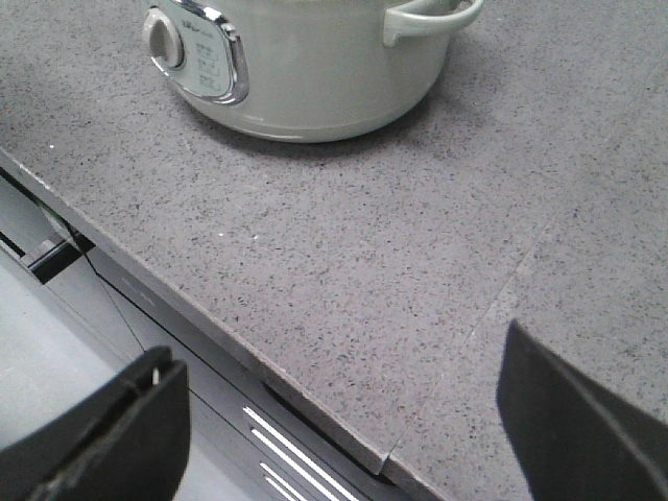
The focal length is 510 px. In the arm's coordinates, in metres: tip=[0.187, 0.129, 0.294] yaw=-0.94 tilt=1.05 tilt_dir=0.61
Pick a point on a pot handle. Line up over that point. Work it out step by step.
Pot handle: at (404, 20)
Spot straight below the gripper: below the image
Gap right in the image ~ 0.045 m
Gap up in the image ~ 0.251 m
Image right, in the arm's axes = (cos(yaw), sin(yaw)) = (cos(-0.94), sin(-0.94)) = (0.590, -0.808)
Image up, in the arm's axes = (-sin(yaw), cos(yaw)) = (0.808, 0.590)
Move = gap right * image right + gap up * image up = 0.045 * (0.590, -0.808) + 0.251 * (0.808, 0.590) = (0.229, 0.112) m
Target = tip + move = (0.187, 0.129) + (0.229, 0.112) = (0.416, 0.241) m
Distance to move = sqrt(0.229**2 + 0.112**2) = 0.255 m
Lined up to begin with (within 0.02 m)? 0.255 >= 0.02, so no
